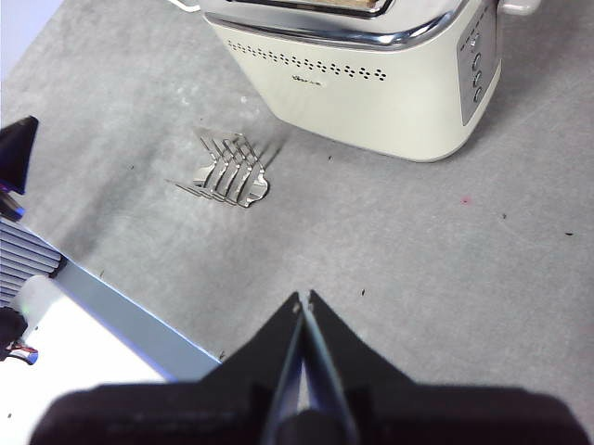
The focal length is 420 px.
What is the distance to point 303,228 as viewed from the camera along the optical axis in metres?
0.465

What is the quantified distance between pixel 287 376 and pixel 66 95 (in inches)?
32.83

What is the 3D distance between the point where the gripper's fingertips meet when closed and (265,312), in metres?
0.329

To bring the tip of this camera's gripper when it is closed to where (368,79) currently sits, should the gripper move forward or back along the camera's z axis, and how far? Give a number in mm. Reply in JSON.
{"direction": "forward", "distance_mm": 208}

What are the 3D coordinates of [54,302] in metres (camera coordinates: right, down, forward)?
(-0.335, 0.110, 0.564)

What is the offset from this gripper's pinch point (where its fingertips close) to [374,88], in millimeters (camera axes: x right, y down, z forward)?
(56, -137, 216)

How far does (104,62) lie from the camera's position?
0.751 meters

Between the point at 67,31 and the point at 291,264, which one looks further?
the point at 67,31

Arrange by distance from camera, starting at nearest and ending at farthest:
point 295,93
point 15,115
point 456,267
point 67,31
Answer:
point 456,267, point 295,93, point 15,115, point 67,31

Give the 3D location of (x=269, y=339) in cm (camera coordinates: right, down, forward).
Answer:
(-0.8, 2.7, 9.6)

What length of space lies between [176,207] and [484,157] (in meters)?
0.374

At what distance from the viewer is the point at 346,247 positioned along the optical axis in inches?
17.19

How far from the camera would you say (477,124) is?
435 millimetres

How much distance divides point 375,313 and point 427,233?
94 millimetres

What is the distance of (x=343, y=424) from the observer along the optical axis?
0.241 feet

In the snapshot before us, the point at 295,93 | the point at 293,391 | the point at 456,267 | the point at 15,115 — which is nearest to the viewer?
the point at 293,391

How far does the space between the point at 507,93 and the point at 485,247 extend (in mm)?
171

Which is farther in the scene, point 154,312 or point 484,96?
point 154,312

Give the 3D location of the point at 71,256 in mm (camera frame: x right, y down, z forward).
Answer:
(-327, 50, 589)

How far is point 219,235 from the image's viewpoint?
506 mm

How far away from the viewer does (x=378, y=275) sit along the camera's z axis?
0.412 meters

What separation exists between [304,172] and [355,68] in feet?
0.602

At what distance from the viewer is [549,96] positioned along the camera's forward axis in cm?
41.7

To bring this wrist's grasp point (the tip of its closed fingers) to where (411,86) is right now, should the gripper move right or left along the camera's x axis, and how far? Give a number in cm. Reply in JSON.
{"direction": "right", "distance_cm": 8.1}

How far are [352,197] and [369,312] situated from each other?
12.8 centimetres

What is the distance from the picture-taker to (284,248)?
18.29 inches

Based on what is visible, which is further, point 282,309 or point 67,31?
point 67,31
